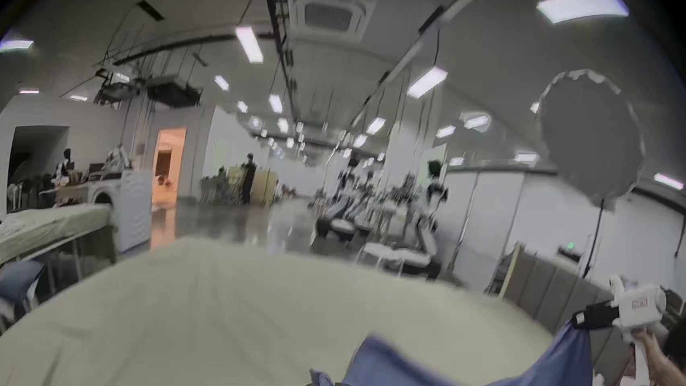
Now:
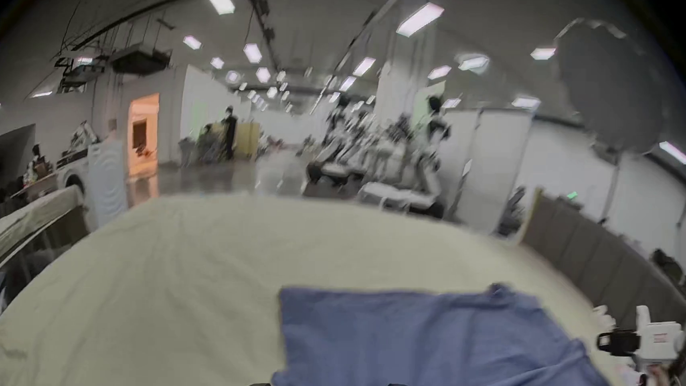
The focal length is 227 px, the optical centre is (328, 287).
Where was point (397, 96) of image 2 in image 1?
[404, 155]
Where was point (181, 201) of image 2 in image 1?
[210, 245]
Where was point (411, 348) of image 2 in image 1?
[367, 366]
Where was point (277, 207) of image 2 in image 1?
[288, 263]
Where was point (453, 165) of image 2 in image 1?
[451, 224]
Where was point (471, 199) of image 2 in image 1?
[467, 257]
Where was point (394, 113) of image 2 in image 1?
[400, 173]
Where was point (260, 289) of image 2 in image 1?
[273, 322]
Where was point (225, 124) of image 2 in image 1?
[244, 169]
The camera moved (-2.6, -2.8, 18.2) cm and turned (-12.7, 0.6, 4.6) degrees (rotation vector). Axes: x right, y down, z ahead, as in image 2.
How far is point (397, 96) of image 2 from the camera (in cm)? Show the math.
In image 1: (404, 155)
Lens distortion: too large to triangulate
Depth by eye ≈ 418.6 cm
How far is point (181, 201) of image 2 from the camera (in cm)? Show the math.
In image 1: (210, 245)
Lens distortion: too large to triangulate
Depth by eye ≈ 70.2 cm
